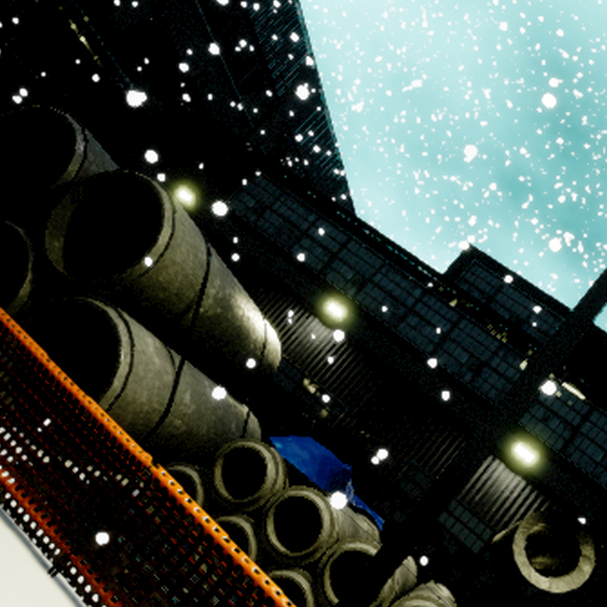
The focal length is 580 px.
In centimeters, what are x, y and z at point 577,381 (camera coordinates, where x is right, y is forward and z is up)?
(659, 1311, -186)

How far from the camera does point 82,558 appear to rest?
16.6ft

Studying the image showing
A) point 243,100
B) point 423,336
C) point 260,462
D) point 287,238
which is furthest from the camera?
point 243,100

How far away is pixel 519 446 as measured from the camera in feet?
41.5

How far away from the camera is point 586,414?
1287 cm

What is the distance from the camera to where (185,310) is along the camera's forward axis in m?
9.52

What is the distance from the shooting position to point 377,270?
15.8m

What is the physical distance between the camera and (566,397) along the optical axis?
13150mm

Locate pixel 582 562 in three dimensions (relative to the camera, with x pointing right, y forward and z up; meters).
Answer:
(3.77, 7.14, -3.49)

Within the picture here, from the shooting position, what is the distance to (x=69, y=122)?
9803 millimetres

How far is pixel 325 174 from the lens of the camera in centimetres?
3332

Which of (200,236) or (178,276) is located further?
(200,236)

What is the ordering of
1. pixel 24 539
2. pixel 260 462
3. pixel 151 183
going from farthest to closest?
pixel 260 462 → pixel 151 183 → pixel 24 539

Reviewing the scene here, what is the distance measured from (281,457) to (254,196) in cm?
1057

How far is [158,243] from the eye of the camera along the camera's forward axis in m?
8.46

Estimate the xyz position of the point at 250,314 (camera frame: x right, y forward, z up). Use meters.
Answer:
(-0.96, 11.59, -0.25)

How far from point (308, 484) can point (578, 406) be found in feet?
23.6

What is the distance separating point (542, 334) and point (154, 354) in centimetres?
1261

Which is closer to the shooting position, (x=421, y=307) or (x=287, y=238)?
(x=421, y=307)

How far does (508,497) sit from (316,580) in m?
6.54

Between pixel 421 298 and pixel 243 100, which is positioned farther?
pixel 243 100

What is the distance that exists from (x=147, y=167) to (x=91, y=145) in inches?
371

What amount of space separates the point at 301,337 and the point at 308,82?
54.5 ft
